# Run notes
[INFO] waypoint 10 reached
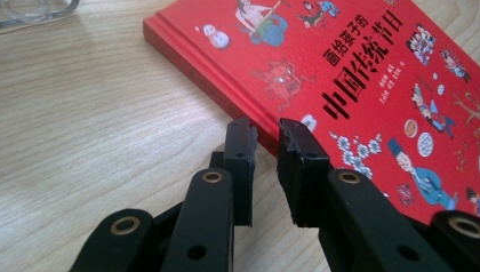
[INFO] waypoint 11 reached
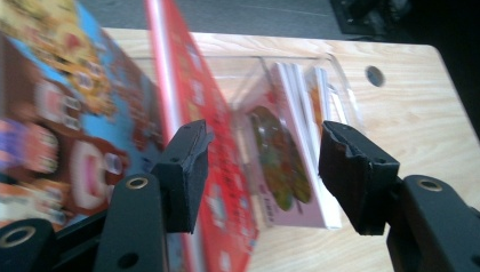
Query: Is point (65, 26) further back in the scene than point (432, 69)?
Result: No
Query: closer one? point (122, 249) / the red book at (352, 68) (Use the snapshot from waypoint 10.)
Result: point (122, 249)
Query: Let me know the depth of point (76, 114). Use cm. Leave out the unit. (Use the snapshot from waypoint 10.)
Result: 9.5
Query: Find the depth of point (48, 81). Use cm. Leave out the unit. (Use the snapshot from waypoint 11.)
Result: 10.3
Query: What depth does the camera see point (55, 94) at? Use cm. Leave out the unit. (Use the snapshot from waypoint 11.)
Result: 10.5
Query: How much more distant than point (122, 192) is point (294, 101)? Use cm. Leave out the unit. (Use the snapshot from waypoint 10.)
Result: 2.0
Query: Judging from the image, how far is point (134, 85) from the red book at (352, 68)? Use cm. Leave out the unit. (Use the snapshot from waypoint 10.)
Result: 11.7
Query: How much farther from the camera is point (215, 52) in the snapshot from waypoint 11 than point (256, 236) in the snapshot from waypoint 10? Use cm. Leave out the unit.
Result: 30.2
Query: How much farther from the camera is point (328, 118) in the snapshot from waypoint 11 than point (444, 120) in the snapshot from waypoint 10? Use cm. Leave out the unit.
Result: 11.0
